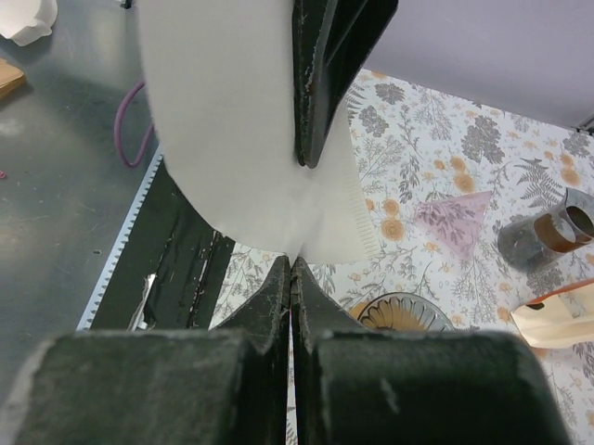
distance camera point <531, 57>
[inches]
28.1
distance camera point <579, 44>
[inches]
26.6
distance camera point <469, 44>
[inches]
28.2
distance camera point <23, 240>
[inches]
18.7
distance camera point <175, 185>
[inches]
21.5
